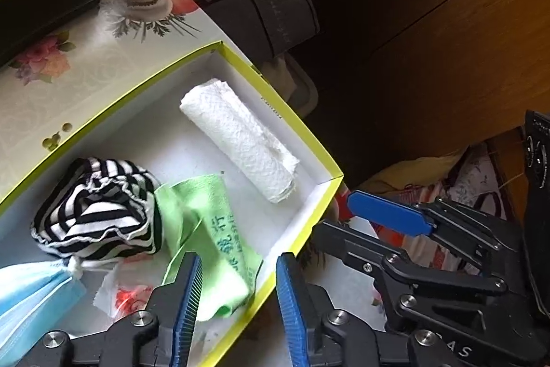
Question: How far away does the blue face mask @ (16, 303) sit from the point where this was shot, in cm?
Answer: About 12.0 cm.

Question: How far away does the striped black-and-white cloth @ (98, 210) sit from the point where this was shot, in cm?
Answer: About 15.2 cm.

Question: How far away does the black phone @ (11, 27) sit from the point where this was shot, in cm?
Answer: About 16.7 cm.

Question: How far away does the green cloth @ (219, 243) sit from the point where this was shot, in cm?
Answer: About 17.9 cm.

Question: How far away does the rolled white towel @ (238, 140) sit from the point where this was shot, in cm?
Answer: About 20.3 cm.

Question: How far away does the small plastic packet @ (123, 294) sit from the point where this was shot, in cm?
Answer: About 14.8 cm.

